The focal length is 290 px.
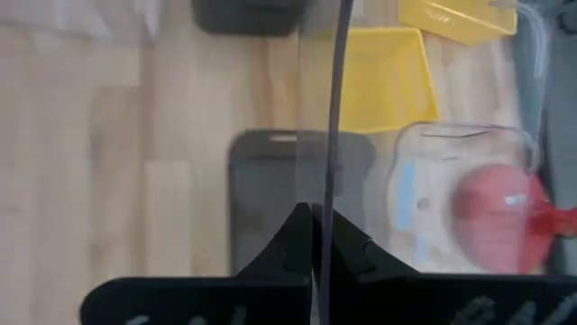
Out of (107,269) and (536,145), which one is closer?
(107,269)

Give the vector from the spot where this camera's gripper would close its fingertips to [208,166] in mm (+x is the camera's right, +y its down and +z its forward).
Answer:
(-92, -16, 199)

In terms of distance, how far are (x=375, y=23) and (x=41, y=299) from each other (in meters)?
0.47

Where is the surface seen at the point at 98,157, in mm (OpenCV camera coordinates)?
(-181, -7, 281)

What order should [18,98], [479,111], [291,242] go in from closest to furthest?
[291,242] < [18,98] < [479,111]

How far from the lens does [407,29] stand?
33.1 cm

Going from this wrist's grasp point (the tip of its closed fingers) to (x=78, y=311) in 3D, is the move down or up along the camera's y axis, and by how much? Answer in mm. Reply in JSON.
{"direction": "down", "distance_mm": 114}

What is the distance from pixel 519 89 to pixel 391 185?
278 mm

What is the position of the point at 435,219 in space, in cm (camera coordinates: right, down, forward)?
(19.3, 7.2, 37.8)

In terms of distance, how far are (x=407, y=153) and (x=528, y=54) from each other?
0.900 ft

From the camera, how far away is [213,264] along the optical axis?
0.978 ft

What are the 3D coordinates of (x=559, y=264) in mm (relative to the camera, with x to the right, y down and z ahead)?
(381, 140, 406)

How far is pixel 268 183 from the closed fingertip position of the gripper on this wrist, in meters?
0.22

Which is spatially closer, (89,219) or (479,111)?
(89,219)

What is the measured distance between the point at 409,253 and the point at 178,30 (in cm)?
37.5

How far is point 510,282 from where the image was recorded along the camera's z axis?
0.116ft

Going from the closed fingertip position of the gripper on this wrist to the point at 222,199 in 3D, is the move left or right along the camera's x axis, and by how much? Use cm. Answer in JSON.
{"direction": "left", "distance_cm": 7.8}

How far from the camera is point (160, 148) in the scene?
0.30 meters

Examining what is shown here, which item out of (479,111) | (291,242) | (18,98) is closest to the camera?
(291,242)

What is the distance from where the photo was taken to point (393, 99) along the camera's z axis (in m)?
0.37

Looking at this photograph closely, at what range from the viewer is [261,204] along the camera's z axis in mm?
319

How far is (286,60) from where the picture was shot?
0.35 metres

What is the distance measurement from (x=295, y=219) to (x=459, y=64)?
1.456 feet

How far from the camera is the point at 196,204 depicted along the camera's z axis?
0.30m

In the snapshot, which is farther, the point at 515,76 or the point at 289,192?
the point at 515,76

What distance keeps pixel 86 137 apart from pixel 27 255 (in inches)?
4.52

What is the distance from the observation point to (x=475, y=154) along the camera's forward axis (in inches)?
16.17
